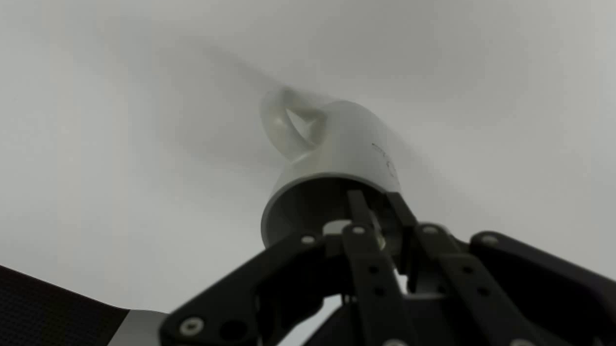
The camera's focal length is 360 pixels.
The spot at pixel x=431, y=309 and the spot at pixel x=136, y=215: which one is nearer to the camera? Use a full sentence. Of the spot at pixel x=431, y=309 and the spot at pixel x=136, y=215, the lower depth value goes to the spot at pixel x=431, y=309.
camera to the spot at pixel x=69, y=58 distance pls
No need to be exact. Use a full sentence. The camera is separated from the spot at pixel x=69, y=58 by 12 inches.
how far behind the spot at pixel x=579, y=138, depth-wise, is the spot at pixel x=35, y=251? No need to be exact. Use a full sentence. Behind the spot at pixel x=579, y=138, at a greater camera distance, sits the spot at pixel x=35, y=251, by 6 inches.
